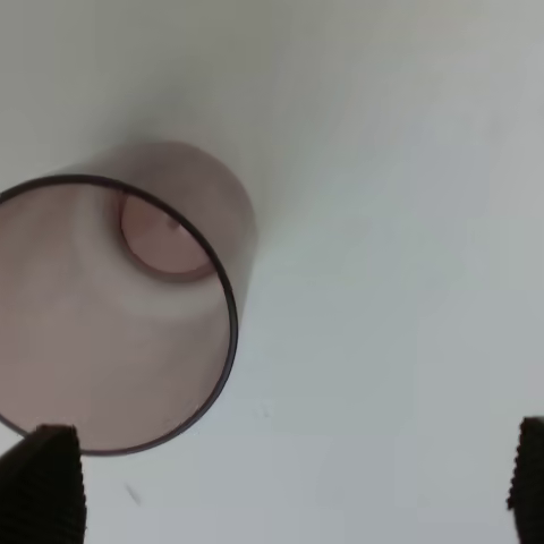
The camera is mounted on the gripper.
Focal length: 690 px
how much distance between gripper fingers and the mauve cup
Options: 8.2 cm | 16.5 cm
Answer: 16.5 cm
